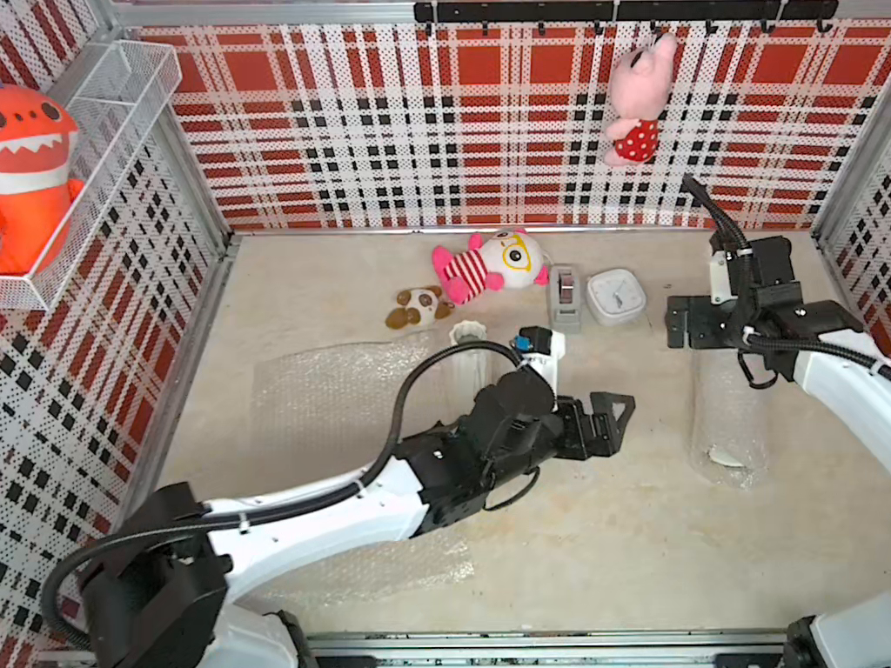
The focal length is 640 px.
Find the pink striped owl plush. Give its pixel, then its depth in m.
(510, 259), 1.090 m
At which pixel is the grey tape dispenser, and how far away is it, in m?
(568, 281), 1.090 m
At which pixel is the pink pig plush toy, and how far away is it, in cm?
(641, 82), 92.6 cm
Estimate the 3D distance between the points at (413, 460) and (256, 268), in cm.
76.7
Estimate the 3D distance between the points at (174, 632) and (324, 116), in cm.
85.6
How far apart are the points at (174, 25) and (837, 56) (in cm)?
100.8
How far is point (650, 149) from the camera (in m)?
1.025
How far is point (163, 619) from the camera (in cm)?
41.3
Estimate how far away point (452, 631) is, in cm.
80.2
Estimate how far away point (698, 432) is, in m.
0.908
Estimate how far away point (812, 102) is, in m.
1.064
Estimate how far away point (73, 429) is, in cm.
85.6
